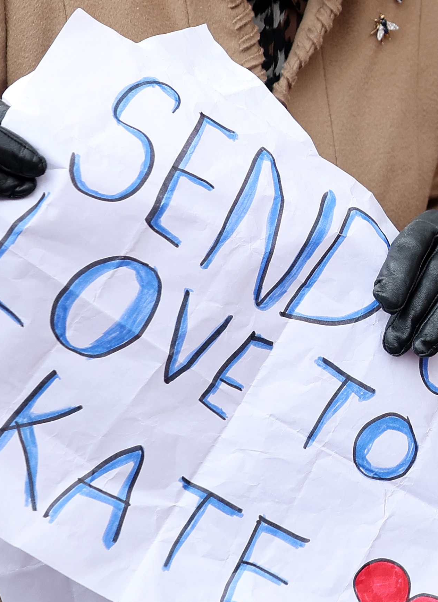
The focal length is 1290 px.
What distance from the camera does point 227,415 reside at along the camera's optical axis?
1440mm

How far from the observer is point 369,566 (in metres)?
1.43

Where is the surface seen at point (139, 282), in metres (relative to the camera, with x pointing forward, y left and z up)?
(1.41, 0.09, 0.02)

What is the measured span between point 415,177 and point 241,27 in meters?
0.30

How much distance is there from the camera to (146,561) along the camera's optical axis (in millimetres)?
1403

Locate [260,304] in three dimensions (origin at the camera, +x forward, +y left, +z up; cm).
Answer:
(145, -5, 0)

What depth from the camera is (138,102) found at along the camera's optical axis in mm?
1428

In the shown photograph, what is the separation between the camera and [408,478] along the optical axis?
1450mm

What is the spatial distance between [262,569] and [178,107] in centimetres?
51

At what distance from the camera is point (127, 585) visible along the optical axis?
1.39 m

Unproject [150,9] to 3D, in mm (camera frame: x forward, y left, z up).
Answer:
(1622, 88, 373)

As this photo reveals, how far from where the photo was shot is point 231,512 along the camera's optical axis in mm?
1429

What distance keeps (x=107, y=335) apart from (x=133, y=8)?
1.50 feet

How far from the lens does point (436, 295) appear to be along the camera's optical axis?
1.46m

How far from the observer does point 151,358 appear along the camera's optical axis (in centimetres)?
142

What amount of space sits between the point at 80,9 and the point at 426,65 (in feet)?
1.63

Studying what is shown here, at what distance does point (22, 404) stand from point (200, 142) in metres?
0.34

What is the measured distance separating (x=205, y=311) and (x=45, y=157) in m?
0.24
